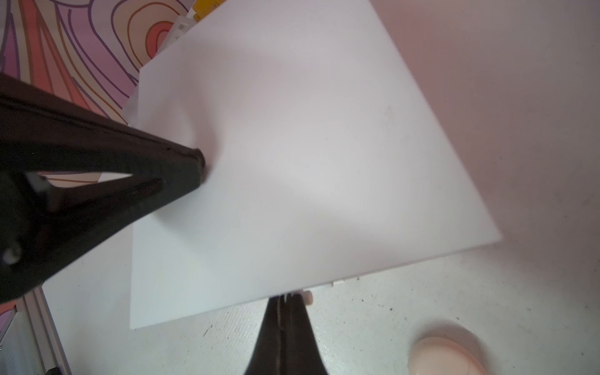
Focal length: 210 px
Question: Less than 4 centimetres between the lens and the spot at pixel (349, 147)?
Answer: Nope.

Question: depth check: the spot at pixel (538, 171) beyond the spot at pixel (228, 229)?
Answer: Yep.

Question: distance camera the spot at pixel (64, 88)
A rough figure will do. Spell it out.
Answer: Thirty-seven centimetres.

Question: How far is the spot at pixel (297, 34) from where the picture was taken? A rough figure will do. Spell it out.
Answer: Ten centimetres.

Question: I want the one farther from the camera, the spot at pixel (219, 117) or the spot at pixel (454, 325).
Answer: The spot at pixel (454, 325).

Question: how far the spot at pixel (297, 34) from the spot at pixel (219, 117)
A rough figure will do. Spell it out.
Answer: Six centimetres.

